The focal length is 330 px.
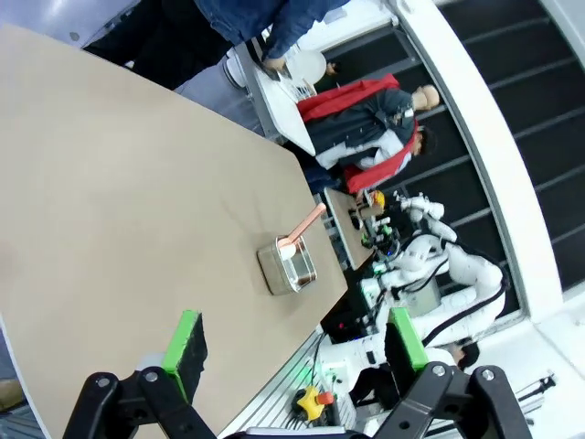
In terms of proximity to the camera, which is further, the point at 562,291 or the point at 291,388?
the point at 562,291

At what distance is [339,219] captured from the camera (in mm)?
2219

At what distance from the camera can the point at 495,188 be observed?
393.8 centimetres

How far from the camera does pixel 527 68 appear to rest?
3.627m

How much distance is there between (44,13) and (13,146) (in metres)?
1.642

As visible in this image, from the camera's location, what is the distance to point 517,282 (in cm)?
394.6

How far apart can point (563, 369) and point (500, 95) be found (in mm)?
3652

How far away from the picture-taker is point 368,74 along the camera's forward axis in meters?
4.879

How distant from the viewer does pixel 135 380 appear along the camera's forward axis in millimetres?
99

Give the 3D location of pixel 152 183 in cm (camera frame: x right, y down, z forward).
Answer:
(-21.3, -6.3, 47.4)

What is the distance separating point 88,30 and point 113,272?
6.079 ft

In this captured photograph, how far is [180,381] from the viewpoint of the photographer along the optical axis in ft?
0.345

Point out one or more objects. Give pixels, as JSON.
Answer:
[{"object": "pan", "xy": [287, 265]}]

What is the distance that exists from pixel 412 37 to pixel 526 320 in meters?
4.614

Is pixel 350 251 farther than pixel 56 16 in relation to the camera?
Yes

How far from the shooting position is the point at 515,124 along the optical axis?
3.783 m

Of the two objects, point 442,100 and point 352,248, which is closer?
point 352,248

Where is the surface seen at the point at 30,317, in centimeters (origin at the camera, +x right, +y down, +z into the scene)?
(-24.4, 8.7, 23.3)
